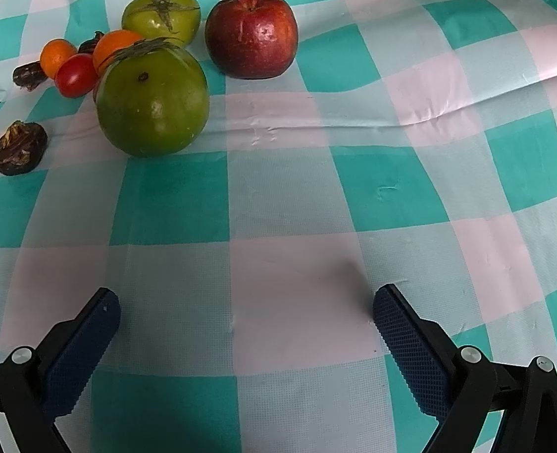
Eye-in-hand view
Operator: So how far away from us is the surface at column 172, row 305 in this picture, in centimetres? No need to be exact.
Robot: 11 cm
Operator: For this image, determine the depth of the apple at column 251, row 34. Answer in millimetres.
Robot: 166 mm
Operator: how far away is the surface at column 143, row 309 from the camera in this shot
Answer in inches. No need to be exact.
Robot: 4 in
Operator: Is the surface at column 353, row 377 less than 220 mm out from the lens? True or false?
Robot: True
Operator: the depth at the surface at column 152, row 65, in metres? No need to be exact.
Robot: 0.11 m
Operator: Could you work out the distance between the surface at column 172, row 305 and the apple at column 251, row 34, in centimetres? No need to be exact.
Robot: 16 cm
